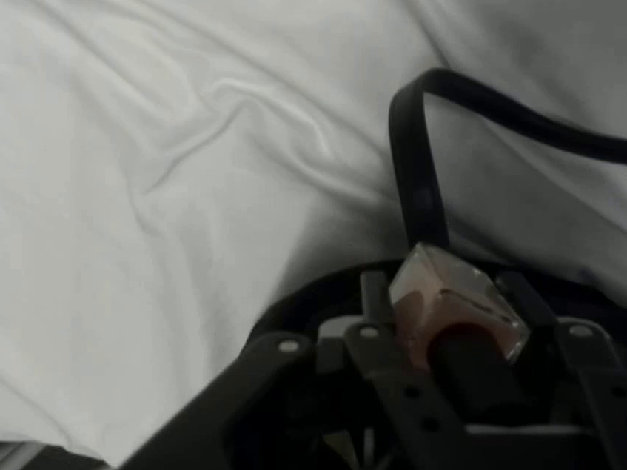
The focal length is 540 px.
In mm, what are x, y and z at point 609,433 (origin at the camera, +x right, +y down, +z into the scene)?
(47, 32, 84)

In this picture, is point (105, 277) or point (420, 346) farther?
point (105, 277)

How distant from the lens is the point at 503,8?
10.68 inches

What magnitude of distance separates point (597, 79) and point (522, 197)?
0.236 feet

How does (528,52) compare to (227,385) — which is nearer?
(227,385)

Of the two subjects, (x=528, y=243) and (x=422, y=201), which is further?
(x=528, y=243)

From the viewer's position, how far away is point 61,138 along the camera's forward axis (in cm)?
34.5

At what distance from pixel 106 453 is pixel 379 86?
364 millimetres

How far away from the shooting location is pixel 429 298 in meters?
0.14

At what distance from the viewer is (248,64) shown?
0.998ft

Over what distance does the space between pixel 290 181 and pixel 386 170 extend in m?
0.06

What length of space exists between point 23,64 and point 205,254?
0.15 m

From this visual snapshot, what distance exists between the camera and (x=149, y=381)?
1.350 ft

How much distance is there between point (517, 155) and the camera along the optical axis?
0.29 metres

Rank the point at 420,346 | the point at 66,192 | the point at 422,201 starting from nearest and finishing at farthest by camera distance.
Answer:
1. the point at 420,346
2. the point at 422,201
3. the point at 66,192

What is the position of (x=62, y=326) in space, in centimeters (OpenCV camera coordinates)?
(-18.1, 6.6, 40.6)

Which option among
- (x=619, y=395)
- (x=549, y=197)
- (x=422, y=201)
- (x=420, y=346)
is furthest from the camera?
(x=549, y=197)

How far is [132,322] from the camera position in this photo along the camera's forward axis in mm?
391

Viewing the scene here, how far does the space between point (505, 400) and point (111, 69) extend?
29.2 centimetres

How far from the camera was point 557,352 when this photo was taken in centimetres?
12.1

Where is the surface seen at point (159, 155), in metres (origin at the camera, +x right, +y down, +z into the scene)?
(-0.093, -0.048, 0.335)

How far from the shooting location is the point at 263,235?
0.34 meters

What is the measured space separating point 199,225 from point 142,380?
0.14 m
